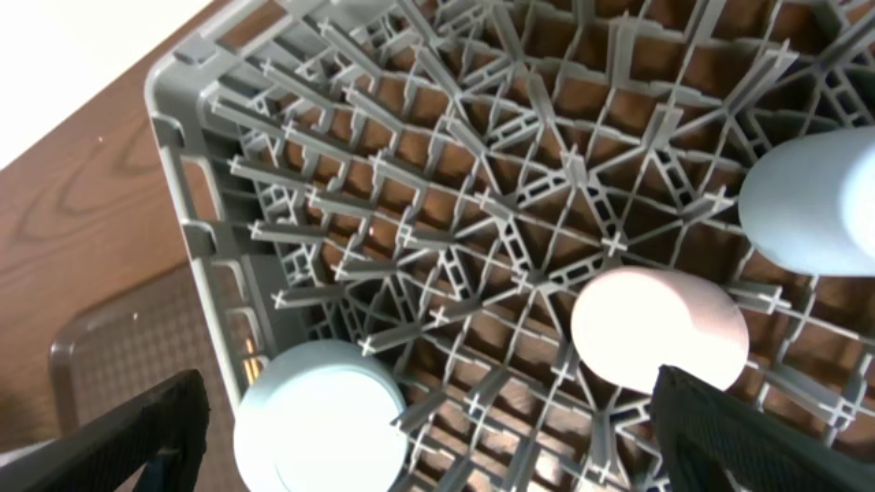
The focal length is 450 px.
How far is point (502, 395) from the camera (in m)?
0.339
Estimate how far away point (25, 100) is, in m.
0.491
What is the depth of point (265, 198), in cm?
41.2
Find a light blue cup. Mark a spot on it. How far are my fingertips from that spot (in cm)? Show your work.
Where the fingertips would meet: pixel (432, 406), depth ≈ 9.5 cm
Light blue cup: pixel (807, 200), depth ≈ 19.8 cm
Ahead = object depth - fingertip depth = 19.8 - 9.5 = 10.3 cm
Right of the fingertips ≈ 16.9 cm
Down from the fingertips ≈ -5.5 cm
Total distance = √(ahead² + right² + down²) = √(10.3² + 16.9² + (-5.5)²) = 20.5 cm
